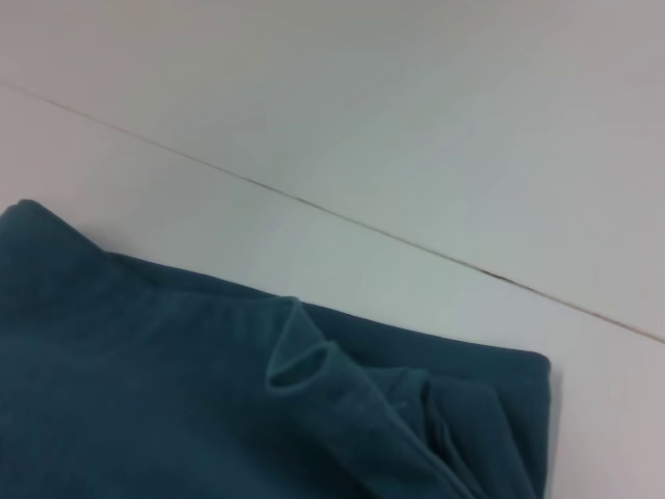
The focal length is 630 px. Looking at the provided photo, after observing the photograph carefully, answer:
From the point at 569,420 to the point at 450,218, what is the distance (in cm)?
12.4

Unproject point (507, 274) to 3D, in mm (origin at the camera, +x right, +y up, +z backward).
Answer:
(87, -12, -325)

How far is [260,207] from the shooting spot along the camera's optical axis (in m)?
0.343

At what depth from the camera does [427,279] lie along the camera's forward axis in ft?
1.047

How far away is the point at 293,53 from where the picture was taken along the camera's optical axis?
0.442 meters

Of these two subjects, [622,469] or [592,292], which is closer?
[622,469]

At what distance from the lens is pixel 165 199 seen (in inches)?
13.42

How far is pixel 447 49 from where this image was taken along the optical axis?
0.462m

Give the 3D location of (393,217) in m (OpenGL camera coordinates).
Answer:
(0.030, 0.019, -0.346)

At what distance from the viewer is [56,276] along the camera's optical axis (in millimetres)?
299

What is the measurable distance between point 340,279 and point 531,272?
0.100 metres

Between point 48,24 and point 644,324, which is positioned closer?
point 644,324

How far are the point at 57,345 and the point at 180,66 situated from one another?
0.219 m

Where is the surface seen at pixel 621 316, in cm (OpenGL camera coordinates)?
(13.9, -3.2, -31.3)

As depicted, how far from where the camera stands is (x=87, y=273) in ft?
0.989

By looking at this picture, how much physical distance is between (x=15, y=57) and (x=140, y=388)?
268 millimetres

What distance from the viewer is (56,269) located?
30.1 centimetres

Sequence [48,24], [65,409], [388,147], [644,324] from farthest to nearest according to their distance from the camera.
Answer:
1. [48,24]
2. [388,147]
3. [644,324]
4. [65,409]

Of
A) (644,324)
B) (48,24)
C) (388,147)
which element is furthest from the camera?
(48,24)

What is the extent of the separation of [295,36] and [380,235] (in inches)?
7.76

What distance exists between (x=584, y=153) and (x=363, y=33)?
0.183 m

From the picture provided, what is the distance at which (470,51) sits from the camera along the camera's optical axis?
0.462m

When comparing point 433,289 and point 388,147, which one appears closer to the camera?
point 433,289
